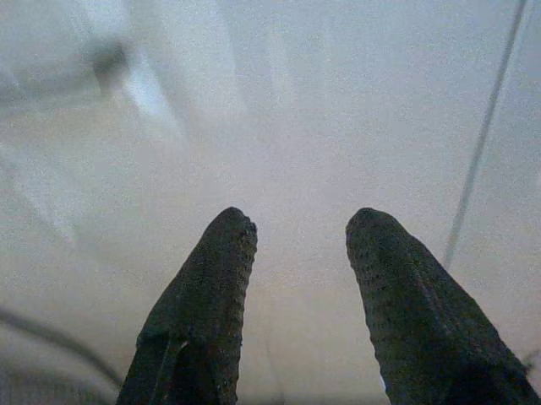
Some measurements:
Q: Depth reading at the spot at pixel x=318, y=83? I need it in inches.
A: approx. 6.8 inches
Q: Which is nearer to the camera, would you say: the spot at pixel x=423, y=373 or the spot at pixel x=99, y=84?
A: the spot at pixel x=423, y=373
Q: What's the distance from my viewpoint to the spot at pixel x=117, y=51? I need it in inches.
A: approx. 6.3 inches
Q: Is the spot at pixel x=167, y=293 in front of the spot at pixel x=30, y=213, as seen from the camera? Reply YES or NO.
A: YES
Q: Estimate depth: the spot at pixel x=167, y=327. I need it in inches.
A: approx. 2.4 inches
Q: Measure how far the spot at pixel x=423, y=373 and the spot at pixel x=117, y=51 are from each other. I need it in inches.
A: approx. 6.9 inches
Q: For the log: distance between the spot at pixel x=30, y=213 and the spot at pixel x=167, y=293? I need it in inches.
A: approx. 9.8 inches
Q: what is distance between the spot at pixel x=318, y=83 and the spot at pixel x=99, y=84
I need it in inches.
A: approx. 4.3 inches
